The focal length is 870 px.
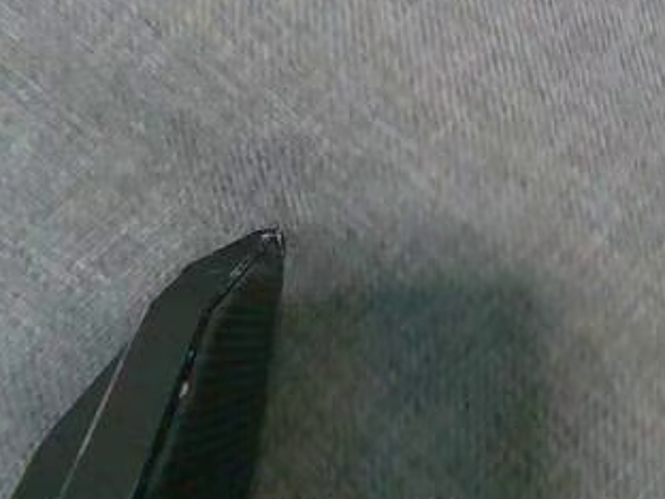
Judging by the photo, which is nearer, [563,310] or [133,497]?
[133,497]

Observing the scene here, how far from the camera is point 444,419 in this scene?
0.099 m

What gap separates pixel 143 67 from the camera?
112 mm

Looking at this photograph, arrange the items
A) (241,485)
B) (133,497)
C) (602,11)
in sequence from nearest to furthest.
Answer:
(133,497)
(241,485)
(602,11)

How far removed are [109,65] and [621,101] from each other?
0.066m

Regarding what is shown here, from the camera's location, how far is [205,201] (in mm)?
106

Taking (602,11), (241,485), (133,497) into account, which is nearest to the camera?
(133,497)

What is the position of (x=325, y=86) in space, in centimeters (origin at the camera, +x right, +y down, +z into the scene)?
(-0.1, -2.1, 10.9)

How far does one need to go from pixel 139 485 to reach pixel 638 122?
7.3 centimetres

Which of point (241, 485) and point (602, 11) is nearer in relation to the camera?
point (241, 485)

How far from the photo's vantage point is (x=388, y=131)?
0.106 metres

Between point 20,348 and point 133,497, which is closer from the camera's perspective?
point 133,497

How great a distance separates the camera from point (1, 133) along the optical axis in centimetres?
11.1

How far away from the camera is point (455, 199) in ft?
0.344

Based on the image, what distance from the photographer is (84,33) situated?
113 mm

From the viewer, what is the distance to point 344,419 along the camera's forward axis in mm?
100

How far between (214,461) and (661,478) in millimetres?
49

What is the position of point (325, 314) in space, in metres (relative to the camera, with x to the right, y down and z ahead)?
(-0.001, 0.007, 0.103)

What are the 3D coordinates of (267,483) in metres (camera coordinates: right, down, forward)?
(-0.007, 0.025, 0.100)

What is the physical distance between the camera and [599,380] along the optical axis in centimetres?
9.9

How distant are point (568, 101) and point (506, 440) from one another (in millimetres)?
42

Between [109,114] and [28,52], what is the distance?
1.3cm
